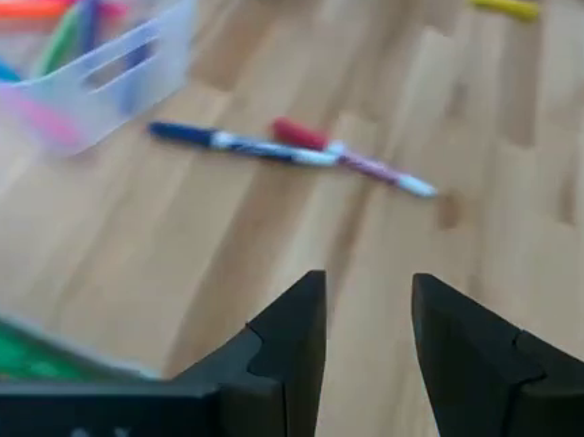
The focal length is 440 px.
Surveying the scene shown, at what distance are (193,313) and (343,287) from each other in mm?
99

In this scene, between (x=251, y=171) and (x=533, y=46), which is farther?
(x=533, y=46)

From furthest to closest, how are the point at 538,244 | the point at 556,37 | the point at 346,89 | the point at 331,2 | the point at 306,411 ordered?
the point at 556,37
the point at 331,2
the point at 346,89
the point at 538,244
the point at 306,411

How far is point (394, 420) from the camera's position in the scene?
266mm

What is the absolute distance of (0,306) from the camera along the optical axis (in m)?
0.265

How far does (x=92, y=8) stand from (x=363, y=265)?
28.7cm

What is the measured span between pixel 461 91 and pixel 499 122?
0.046 metres

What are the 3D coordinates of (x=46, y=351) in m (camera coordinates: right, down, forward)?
(-0.118, 0.065, 0.225)

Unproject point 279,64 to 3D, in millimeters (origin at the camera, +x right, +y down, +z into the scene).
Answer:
(-10, -132, 378)

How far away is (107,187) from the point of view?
0.306m

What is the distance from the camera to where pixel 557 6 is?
0.490m

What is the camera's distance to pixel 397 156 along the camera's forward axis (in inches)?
13.97

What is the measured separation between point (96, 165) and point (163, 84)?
0.074m

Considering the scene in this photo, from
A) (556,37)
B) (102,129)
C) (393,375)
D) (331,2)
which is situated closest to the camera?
(393,375)

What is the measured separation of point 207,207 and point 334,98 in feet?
0.479

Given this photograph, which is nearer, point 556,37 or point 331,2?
point 331,2

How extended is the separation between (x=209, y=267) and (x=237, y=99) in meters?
0.141

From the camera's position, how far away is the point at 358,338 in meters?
0.286

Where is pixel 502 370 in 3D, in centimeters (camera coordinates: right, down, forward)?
(3.0, 2.2, 6.0)

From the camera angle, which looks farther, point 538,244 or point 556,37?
point 556,37

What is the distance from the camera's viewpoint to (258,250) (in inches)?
11.88

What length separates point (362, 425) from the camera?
263mm

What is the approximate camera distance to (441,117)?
382 mm
